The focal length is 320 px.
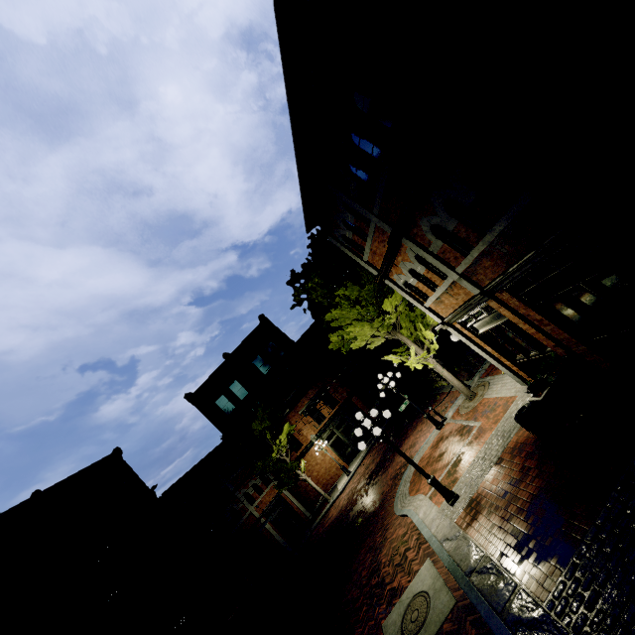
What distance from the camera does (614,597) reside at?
423 centimetres

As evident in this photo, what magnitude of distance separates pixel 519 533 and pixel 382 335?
29.1ft

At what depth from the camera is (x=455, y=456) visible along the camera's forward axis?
37.1 ft

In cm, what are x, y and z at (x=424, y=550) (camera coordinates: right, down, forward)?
(307, 669, 913)

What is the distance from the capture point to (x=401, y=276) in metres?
11.1

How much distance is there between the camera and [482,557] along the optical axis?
678 centimetres

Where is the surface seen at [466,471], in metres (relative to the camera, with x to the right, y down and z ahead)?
(4.66, 4.81, 9.91)

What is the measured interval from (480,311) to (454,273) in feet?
6.58

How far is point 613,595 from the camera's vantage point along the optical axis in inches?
168

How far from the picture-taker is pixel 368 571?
11094 millimetres

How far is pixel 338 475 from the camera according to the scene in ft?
91.3

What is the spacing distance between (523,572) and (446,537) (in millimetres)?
2937

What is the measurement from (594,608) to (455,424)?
9.53m

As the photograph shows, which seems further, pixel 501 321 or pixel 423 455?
pixel 423 455

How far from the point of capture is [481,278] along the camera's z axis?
8.17 meters

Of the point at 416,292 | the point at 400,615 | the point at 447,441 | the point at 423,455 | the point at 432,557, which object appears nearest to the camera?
the point at 400,615

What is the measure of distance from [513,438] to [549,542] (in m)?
3.70

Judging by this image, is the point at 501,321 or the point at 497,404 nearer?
the point at 501,321

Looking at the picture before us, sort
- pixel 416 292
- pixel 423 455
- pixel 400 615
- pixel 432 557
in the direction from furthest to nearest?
pixel 423 455, pixel 416 292, pixel 432 557, pixel 400 615

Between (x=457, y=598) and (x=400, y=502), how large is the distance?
251 inches

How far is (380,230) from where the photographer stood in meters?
9.77

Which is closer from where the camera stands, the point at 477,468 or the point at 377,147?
the point at 377,147

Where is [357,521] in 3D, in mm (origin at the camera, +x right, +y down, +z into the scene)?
(2033, 10315, 16062)
